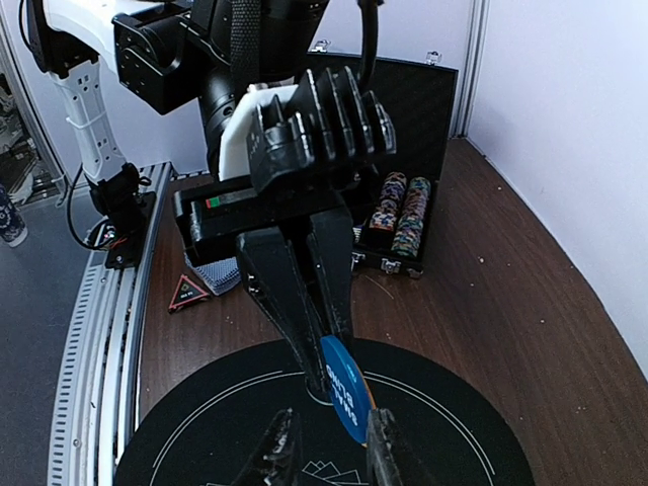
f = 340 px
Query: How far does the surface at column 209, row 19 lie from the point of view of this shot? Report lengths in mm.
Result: 155 mm
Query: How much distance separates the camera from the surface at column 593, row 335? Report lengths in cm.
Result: 39.6 cm
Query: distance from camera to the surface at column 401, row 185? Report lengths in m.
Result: 0.577 m
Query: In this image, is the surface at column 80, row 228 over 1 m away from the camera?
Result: no
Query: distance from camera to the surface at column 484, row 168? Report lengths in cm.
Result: 68.9 cm
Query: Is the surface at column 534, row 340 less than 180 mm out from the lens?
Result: no
